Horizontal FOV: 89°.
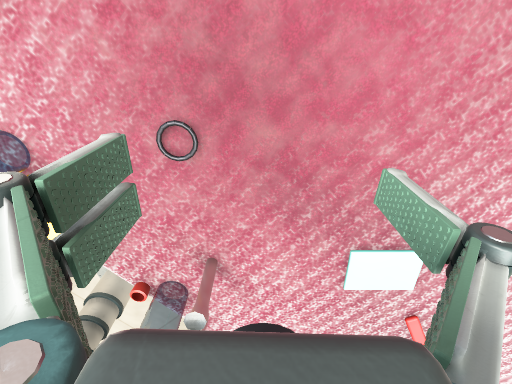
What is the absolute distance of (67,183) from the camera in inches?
4.47

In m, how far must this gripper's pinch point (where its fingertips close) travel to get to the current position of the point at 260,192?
0.259

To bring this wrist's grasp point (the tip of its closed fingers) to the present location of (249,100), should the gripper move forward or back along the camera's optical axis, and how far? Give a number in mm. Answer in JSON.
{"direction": "forward", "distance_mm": 192}

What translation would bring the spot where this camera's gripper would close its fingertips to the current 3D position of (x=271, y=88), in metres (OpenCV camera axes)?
(0.021, -0.136, 0.184)

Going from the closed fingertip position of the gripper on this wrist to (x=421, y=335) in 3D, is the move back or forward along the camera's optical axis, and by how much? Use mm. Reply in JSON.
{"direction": "forward", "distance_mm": 405}

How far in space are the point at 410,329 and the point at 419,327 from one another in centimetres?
1.9

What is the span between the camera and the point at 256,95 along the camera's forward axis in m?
0.364

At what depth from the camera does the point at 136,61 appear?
13.65 inches

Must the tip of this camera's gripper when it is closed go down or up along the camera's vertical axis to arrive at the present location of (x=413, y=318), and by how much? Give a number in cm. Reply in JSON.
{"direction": "down", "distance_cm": 28.0}

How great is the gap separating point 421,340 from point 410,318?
3.14 inches

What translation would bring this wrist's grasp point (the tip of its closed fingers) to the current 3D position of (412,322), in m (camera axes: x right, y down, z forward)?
(0.338, 0.289, 0.385)

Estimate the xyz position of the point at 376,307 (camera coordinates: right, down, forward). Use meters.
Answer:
(0.260, 0.249, 0.559)

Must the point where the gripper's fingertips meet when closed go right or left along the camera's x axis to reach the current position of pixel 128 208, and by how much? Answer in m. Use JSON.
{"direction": "left", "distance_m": 0.083}

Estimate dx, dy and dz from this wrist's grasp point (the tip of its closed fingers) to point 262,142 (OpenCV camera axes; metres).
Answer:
(0.009, -0.068, 0.219)

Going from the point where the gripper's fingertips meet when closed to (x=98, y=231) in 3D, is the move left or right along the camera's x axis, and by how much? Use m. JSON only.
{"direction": "left", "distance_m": 0.084}

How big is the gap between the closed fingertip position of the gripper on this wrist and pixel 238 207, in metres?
0.277

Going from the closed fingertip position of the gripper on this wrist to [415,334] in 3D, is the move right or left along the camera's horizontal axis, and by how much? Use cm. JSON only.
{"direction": "right", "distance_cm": 35.6}

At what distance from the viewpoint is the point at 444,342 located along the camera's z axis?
0.066 metres

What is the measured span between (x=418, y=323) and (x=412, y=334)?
3.8 cm

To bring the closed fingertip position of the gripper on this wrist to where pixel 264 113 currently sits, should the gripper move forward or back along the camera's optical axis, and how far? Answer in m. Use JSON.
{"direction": "forward", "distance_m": 0.199}
